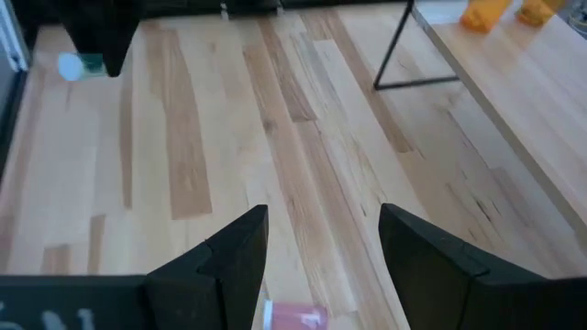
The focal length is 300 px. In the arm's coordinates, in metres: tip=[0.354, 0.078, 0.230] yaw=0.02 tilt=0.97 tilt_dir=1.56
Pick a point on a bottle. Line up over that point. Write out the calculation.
Bottle: pixel (475, 19)
Where the gripper would land: (297, 317)
Offset right in the image ≈ 0.202 m
Offset up in the image ≈ 0.295 m
Image right, in the arm's axes = (cos(yaw), sin(yaw)) = (cos(0.02), sin(0.02)) = (1.000, 0.020)
Image up, in the arm's axes = (-sin(yaw), cos(yaw)) = (-0.020, 1.000)
Move = offset right × image right + offset up × image up = 0.202 × (1.000, 0.020) + 0.295 × (-0.020, 1.000) = (0.196, 0.299) m
Target = tip + move = (0.354, 0.078) + (0.196, 0.299) = (0.550, 0.377) m
Distance to move = √(0.196² + 0.299²) = 0.358 m
Lined up to begin with (within 0.02 m)? 0.358 ≥ 0.02, so no
